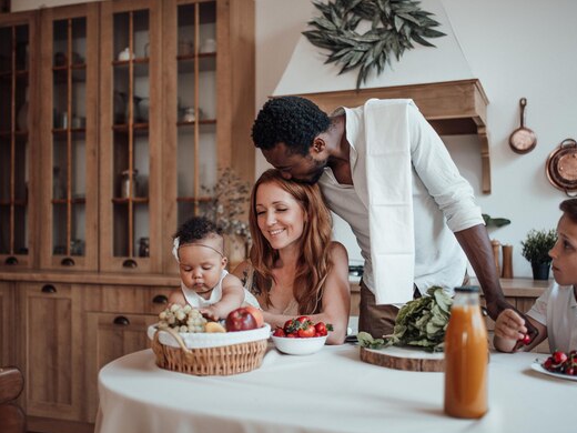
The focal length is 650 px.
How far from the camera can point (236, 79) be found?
143 inches

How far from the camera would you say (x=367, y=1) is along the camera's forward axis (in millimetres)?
3195

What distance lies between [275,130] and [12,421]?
1.04 metres

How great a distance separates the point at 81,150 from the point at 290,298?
2494 millimetres

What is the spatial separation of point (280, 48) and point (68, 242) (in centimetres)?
172

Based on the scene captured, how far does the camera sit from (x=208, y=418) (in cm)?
116

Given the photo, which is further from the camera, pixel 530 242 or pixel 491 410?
pixel 530 242

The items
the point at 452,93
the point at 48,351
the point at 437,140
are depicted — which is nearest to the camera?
the point at 437,140

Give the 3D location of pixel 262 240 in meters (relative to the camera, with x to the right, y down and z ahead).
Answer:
(-0.08, 0.07, 2.05)

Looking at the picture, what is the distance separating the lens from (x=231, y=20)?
3.56 m

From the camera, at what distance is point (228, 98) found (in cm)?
356

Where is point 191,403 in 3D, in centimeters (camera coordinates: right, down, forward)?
(-18, 35, 122)

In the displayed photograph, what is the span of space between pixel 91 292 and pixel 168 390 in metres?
2.42

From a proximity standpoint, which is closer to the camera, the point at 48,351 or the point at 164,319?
the point at 164,319

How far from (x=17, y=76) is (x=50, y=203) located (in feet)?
2.80

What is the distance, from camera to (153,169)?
371cm

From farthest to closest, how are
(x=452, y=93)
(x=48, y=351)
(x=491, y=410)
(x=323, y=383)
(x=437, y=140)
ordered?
(x=48, y=351)
(x=452, y=93)
(x=437, y=140)
(x=323, y=383)
(x=491, y=410)

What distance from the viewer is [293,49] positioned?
12.4 ft

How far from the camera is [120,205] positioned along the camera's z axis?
12.7 ft

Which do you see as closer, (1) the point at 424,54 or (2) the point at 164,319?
(2) the point at 164,319

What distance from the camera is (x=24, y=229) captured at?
4.15 metres

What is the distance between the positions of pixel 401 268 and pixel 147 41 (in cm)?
252

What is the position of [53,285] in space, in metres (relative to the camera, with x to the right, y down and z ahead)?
(-1.31, 0.39, 3.67)
